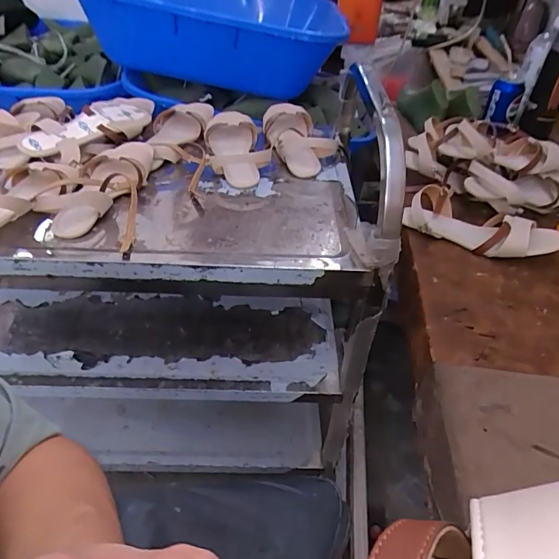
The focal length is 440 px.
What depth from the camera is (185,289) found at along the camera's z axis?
58.1cm

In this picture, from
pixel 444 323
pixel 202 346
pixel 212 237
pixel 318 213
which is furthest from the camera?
pixel 202 346

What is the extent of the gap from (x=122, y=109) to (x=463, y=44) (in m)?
1.410

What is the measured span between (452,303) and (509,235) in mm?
150

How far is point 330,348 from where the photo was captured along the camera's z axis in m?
0.806

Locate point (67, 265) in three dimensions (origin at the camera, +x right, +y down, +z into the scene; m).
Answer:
(-0.266, -0.017, 0.550)

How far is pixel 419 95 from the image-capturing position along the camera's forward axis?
105.5 cm

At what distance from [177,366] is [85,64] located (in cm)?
92.9

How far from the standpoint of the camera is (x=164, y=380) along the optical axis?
74.2 cm

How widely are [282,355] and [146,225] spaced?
0.336 meters

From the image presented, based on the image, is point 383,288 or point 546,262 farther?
point 546,262

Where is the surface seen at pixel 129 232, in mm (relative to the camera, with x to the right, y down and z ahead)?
(-202, -63, 588)

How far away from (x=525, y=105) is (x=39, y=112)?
991 millimetres

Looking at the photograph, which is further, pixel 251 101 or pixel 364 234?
pixel 251 101

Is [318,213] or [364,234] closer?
[364,234]

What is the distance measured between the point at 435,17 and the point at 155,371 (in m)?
2.201

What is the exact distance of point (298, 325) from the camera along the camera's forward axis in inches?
33.44

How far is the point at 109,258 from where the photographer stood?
56.1 centimetres

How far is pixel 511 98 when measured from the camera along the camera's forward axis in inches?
38.43

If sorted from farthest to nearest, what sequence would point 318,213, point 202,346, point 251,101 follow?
point 251,101 > point 202,346 > point 318,213

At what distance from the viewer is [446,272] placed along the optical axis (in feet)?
2.026

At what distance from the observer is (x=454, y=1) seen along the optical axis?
76.54 inches

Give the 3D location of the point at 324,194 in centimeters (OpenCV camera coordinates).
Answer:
(7.4, -13.9, 71.5)
